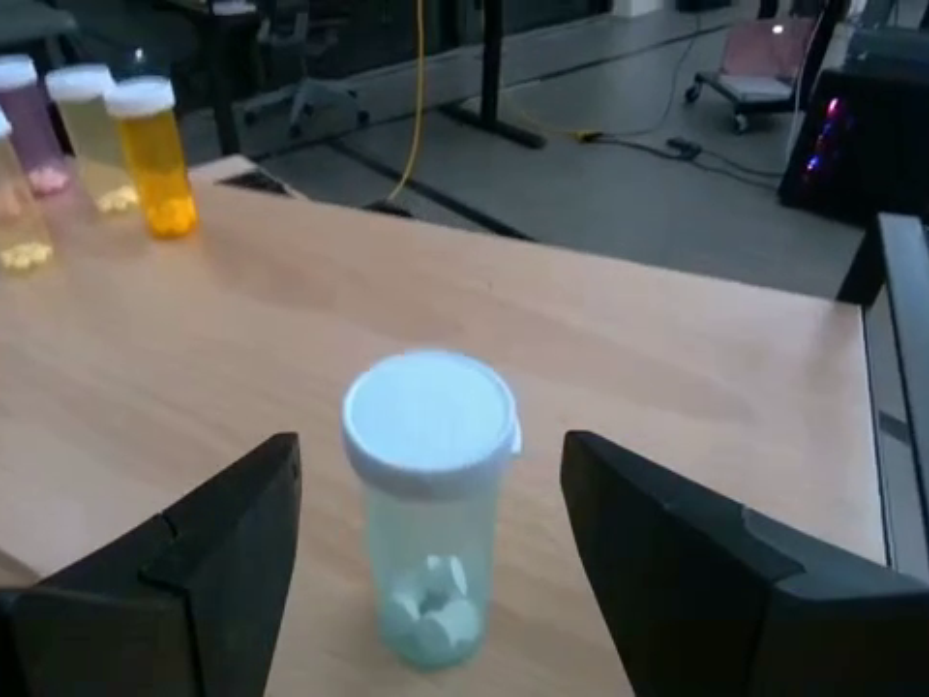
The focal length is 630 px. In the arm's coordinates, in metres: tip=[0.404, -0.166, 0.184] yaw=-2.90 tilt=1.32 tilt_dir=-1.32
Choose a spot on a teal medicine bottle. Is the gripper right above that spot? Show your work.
Teal medicine bottle: pixel (426, 523)
Going straight down, the gripper lands at: (442, 454)
Error right in the picture ~ -0.004 m
Error up in the picture ~ -0.016 m
Picture right, in the arm's axes = (cos(yaw), sin(yaw)) = (cos(-2.90), sin(-2.90)) = (-0.971, -0.239)
Picture up, in the arm's axes = (-sin(yaw), cos(yaw)) = (0.239, -0.971)
Move = error right * picture right + error up * picture up = -0.004 * (-0.971, -0.239) + (-0.016) * (0.239, -0.971) = (0.000, 0.016) m
Goal = tip + move = (0.404, -0.166) + (0.000, 0.016) = (0.404, -0.150) m
Length of the move = sqrt(0.000**2 + 0.016**2) = 0.016 m
Lined up (within 0.02 m)? 0.016 < 0.02, so yes
